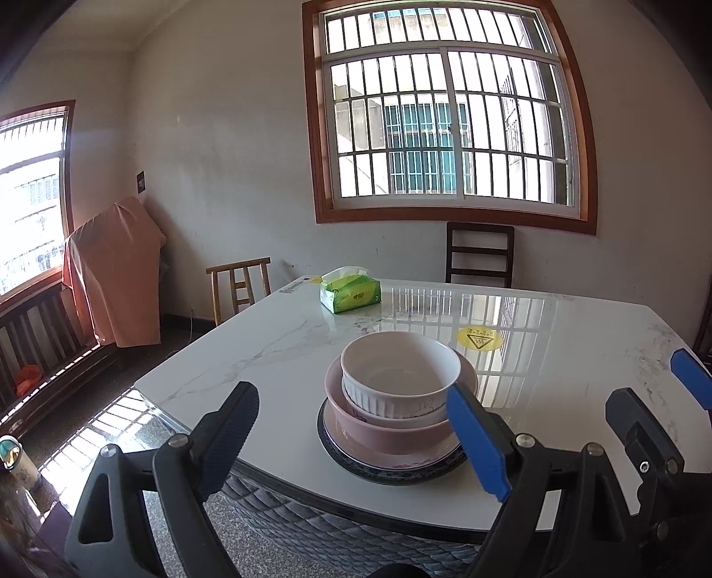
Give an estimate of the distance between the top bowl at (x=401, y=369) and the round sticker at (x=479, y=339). About 11.2 in.
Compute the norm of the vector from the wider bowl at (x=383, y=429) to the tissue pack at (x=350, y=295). About 18.1 in.
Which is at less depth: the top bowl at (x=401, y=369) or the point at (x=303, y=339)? The top bowl at (x=401, y=369).
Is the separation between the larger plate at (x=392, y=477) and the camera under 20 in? Yes.
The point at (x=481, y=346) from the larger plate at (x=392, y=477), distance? About 13.1 in.
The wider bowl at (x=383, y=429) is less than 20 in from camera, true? Yes.
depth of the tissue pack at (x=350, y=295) About 25.2 in.
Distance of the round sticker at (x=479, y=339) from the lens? About 19.0 in.
